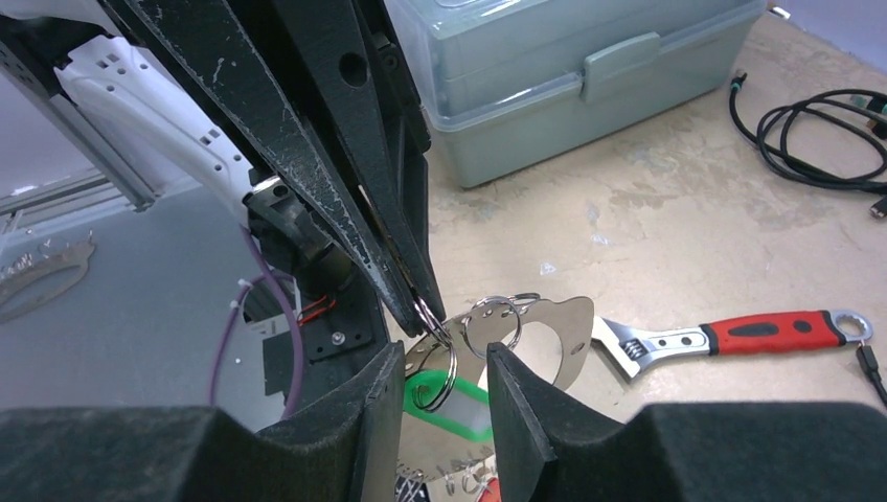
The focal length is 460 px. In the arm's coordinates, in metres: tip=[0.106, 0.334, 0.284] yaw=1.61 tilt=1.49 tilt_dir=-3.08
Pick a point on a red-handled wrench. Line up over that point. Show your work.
Red-handled wrench: pixel (787, 332)
Spot straight below the gripper: (452, 354)
Offset right in the image ≈ 0.250 m
Offset up in the image ≈ 0.119 m
Image right, in the arm's axes = (cos(yaw), sin(yaw)) = (cos(1.61), sin(1.61)) = (-0.039, 0.999)
Image up, in the arm's axes = (-sin(yaw), cos(yaw)) = (-0.999, -0.039)
Move = offset right · image right + offset up · image up = 0.250 · (-0.039, 0.999) + 0.119 · (-0.999, -0.039) = (-0.129, 0.245) m
Goal = tip + move = (0.106, 0.334) + (-0.129, 0.245) = (-0.023, 0.579) m
Length of the move = √((-0.129)² + 0.245²) = 0.277 m
Lined up before moving (within 0.02 m)? 0.277 ≥ 0.02, so no
